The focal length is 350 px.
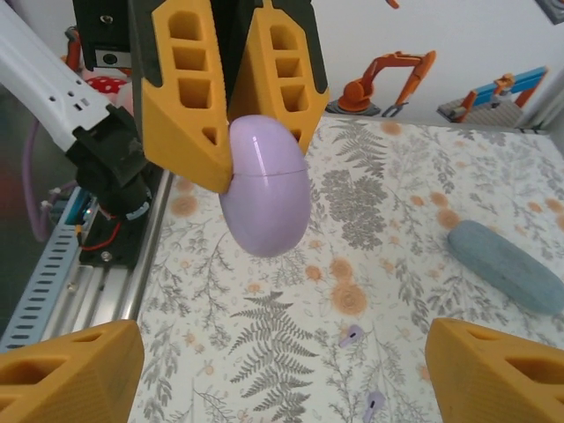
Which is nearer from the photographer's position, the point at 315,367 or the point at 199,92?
the point at 199,92

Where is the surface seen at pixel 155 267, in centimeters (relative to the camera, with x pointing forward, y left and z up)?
(44.7, 16.5, -7.3)

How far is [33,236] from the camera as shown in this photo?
0.46 metres

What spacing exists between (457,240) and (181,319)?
1.255 ft

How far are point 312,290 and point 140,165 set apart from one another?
0.26 metres

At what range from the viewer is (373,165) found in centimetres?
59.8

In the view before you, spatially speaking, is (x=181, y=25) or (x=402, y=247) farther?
(x=402, y=247)

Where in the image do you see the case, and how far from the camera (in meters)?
[265, 189], 0.104 meters

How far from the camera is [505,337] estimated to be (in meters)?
0.08

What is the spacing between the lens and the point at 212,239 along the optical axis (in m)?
0.48

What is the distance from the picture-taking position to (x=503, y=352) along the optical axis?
0.07 m

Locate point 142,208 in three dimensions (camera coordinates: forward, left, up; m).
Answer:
(0.479, 0.194, 0.003)

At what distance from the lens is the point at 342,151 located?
2.011ft

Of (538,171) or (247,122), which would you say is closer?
(247,122)

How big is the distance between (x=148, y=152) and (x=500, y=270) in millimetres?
479

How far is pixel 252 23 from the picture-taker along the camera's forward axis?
0.13m

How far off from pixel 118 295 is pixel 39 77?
252 mm

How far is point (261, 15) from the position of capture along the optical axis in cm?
12.6
